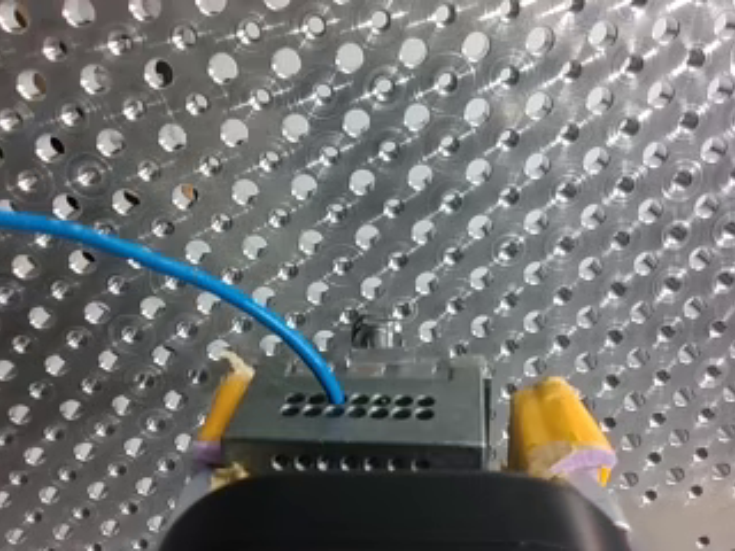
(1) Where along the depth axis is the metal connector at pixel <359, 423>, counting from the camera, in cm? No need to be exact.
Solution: 11 cm.
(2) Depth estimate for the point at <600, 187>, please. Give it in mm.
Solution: 241 mm.
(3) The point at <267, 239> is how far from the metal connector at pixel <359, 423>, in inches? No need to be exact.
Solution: 6 in.
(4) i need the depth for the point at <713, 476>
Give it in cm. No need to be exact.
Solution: 29 cm.
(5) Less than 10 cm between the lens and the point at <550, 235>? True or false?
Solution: False.
